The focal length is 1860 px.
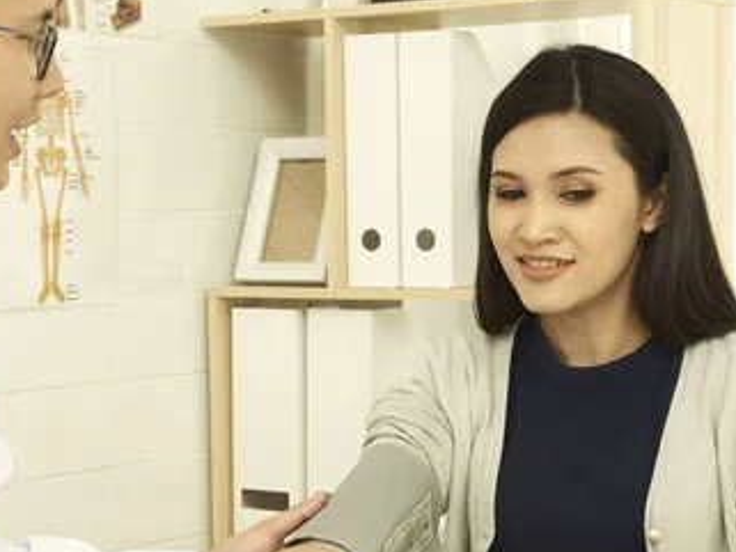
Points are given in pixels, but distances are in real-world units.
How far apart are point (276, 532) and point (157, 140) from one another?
1750 millimetres

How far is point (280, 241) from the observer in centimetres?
380

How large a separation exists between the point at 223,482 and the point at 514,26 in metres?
1.14

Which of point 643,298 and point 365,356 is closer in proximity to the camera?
point 643,298

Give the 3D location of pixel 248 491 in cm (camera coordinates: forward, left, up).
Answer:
(377, 24, -44)

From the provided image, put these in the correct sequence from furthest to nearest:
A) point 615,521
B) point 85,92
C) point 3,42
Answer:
point 85,92 → point 615,521 → point 3,42

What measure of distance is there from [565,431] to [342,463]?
4.47 feet

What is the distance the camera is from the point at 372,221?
359cm

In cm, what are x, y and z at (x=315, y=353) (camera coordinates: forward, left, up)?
(368, 10, -15)

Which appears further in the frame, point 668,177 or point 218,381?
point 218,381

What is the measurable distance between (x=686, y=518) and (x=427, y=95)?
1.47m

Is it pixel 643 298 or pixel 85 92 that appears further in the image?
pixel 85 92

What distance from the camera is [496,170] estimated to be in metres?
2.45

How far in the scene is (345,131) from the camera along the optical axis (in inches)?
143

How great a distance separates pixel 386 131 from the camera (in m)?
3.57

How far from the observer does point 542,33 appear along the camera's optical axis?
3971mm

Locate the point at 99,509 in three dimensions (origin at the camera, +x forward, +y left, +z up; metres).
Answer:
(3.56, 0.52, -0.45)

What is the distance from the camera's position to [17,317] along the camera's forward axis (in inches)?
133

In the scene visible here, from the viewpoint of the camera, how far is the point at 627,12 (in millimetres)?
3356

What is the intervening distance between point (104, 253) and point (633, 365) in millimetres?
1499

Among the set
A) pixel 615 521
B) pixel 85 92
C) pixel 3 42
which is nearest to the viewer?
pixel 3 42

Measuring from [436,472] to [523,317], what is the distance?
0.25 meters

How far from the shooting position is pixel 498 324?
2.45m
